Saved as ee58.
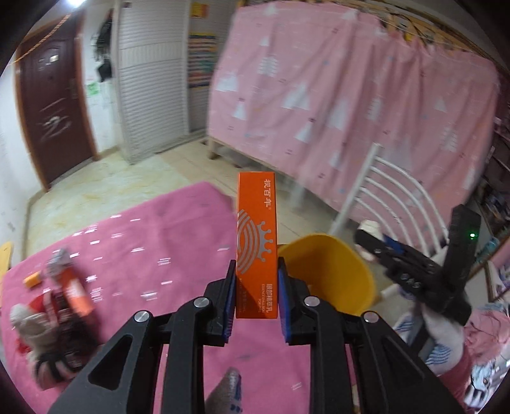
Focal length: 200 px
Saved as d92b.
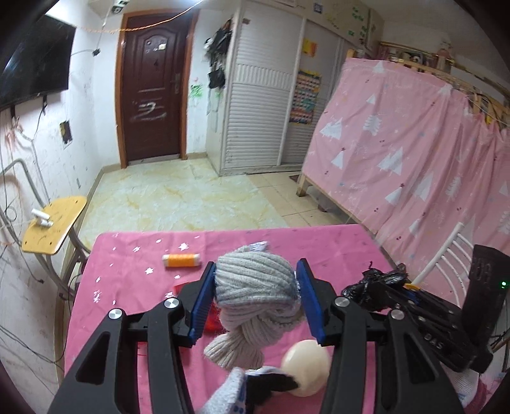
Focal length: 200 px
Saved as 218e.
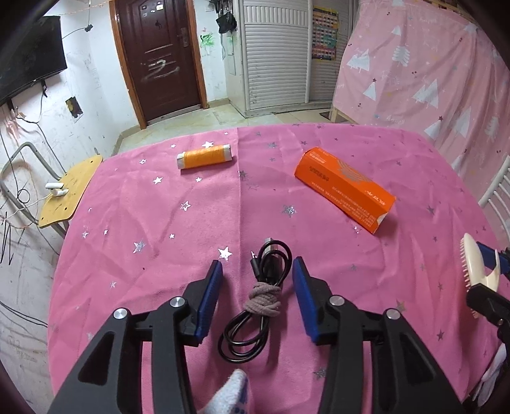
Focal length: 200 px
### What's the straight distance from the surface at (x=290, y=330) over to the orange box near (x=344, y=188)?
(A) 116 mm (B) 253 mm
(A)

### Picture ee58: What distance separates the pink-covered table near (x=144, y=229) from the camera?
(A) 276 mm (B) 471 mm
(A)

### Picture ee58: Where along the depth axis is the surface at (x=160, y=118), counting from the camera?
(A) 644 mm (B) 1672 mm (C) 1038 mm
(B)

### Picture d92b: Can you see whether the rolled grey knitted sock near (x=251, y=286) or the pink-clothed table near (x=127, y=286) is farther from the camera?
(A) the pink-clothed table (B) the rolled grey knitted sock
(A)

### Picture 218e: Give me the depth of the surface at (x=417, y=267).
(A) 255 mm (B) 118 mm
(B)

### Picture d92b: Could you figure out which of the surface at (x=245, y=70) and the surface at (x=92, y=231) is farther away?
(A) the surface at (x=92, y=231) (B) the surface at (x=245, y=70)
(B)

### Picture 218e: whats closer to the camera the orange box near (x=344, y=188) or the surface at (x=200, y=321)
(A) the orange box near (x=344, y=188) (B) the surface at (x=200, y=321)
(B)

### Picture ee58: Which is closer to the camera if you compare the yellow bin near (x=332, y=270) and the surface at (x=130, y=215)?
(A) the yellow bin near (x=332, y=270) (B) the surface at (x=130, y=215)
(B)

